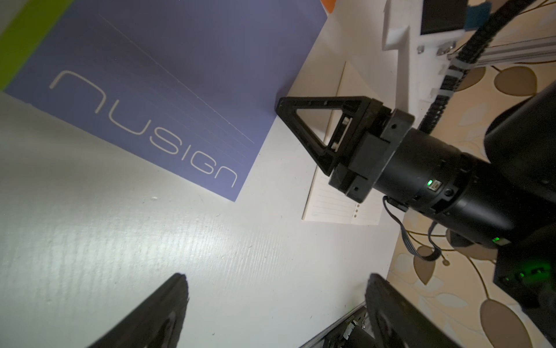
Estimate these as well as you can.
Q1. left or right of the jaws: the purple notebook located at (168, 76)
A1. For the purple notebook located at (168, 76), it's left.

